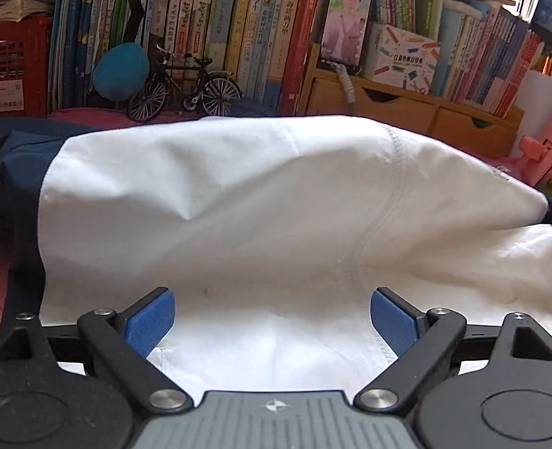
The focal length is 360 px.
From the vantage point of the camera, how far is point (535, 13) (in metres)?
0.507

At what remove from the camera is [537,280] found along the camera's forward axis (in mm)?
234

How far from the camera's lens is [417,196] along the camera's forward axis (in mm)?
224

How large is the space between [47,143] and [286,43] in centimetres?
39.8

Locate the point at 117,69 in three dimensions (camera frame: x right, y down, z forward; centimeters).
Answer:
(-18.8, -18.1, 36.9)

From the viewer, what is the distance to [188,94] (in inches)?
17.76

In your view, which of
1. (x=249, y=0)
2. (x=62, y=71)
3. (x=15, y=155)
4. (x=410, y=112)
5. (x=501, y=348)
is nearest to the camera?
(x=501, y=348)

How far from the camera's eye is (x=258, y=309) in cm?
18.8

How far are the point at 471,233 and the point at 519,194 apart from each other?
63 millimetres

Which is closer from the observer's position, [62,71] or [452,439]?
[452,439]

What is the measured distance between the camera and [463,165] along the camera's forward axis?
235 millimetres

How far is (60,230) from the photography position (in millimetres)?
149

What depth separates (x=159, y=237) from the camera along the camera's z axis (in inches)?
6.68

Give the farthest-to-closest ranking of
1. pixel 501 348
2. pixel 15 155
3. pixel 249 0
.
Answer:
1. pixel 249 0
2. pixel 15 155
3. pixel 501 348

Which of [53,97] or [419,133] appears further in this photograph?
[419,133]

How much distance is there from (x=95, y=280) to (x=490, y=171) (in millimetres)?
283

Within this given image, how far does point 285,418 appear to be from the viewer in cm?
5.4

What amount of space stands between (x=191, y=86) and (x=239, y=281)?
0.345 meters

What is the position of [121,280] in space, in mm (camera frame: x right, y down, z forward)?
(-80, 29, 172)

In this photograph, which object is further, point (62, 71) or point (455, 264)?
point (62, 71)

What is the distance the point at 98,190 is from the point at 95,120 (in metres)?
0.288

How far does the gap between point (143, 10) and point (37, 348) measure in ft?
1.401

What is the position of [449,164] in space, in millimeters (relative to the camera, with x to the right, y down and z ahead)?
(122, -41, 230)
